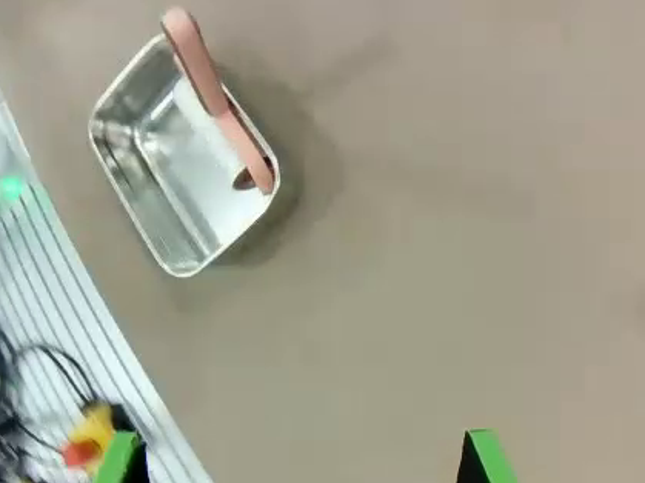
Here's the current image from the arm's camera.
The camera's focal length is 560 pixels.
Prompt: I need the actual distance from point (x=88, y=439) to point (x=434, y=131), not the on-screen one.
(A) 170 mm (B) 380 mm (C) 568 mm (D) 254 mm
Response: (C) 568 mm

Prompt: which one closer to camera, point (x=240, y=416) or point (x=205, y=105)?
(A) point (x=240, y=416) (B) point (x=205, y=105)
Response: (B) point (x=205, y=105)

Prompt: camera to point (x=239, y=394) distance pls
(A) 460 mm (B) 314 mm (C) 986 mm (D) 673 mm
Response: (A) 460 mm

